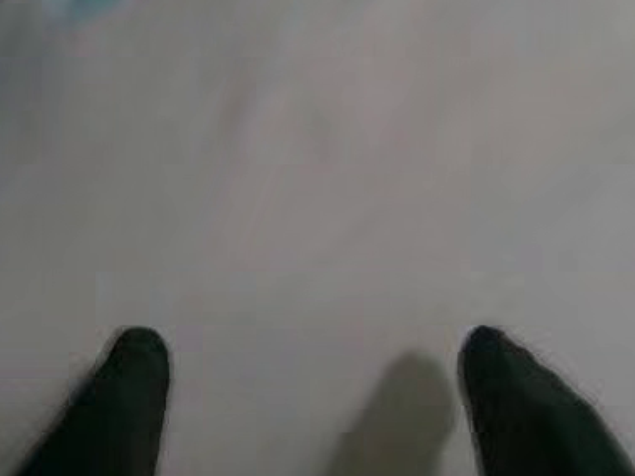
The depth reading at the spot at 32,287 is 5.3 inches.
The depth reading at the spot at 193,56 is 6.2 inches.
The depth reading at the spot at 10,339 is 5.1 inches.
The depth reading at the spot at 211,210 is 5.4 inches.
